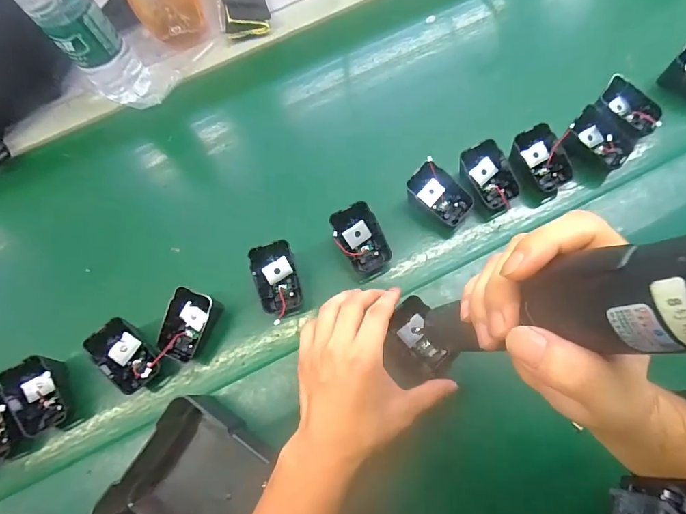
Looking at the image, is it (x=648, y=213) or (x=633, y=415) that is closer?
(x=633, y=415)

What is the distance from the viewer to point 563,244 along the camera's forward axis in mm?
164

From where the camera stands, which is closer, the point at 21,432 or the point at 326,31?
the point at 21,432

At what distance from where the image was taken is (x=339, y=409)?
0.281 m

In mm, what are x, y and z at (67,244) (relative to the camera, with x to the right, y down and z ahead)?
(-430, -20, 633)

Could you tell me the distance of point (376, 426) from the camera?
0.287m

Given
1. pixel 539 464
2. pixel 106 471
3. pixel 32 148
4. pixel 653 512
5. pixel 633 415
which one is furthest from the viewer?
pixel 32 148

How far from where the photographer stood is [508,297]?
0.592ft

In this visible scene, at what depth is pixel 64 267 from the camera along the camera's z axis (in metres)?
0.652

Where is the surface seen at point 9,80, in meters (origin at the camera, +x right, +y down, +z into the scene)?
(-0.493, -0.262, 0.601)

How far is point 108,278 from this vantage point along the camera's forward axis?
0.677 metres

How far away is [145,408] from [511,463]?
0.352 m

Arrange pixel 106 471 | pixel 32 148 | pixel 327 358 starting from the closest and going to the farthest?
pixel 327 358
pixel 106 471
pixel 32 148

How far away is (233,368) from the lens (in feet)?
1.316

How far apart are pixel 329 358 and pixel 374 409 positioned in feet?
0.163

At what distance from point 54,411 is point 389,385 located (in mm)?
334

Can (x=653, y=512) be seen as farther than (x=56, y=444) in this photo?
No

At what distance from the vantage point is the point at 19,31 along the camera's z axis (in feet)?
2.057

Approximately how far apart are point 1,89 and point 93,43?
0.245m

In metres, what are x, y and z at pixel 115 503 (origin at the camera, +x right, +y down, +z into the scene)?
(-0.186, 0.202, 0.329)

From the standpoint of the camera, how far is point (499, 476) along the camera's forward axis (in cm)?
33.7

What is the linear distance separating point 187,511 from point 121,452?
0.296 feet

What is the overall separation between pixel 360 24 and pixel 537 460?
0.589 m
